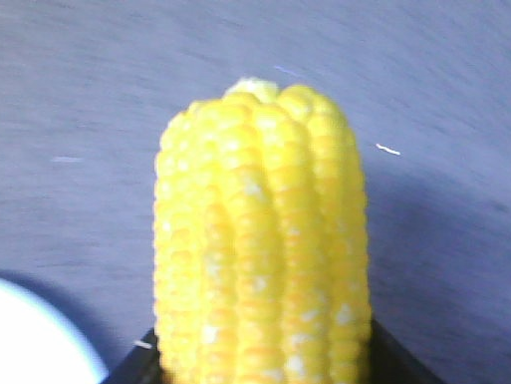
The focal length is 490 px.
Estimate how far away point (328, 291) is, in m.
0.091
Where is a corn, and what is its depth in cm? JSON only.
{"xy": [263, 309], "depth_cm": 8.6}
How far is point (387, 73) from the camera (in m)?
0.249
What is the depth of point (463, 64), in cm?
24.6
